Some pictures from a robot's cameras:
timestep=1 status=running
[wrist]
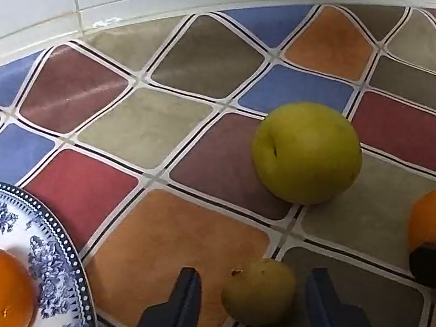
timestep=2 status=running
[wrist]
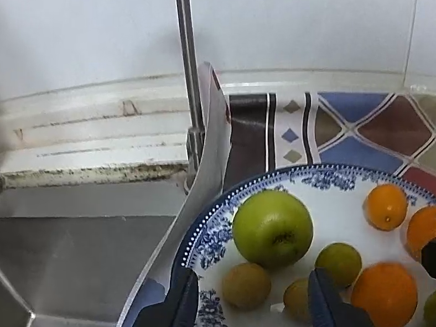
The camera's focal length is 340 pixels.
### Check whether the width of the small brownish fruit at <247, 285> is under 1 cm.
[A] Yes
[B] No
B

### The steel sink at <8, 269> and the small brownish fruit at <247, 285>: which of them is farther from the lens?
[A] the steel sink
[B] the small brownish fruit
A

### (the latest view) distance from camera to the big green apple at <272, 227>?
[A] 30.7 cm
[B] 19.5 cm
B

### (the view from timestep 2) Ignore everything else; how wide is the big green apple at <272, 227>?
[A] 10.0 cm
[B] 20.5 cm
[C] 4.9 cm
C

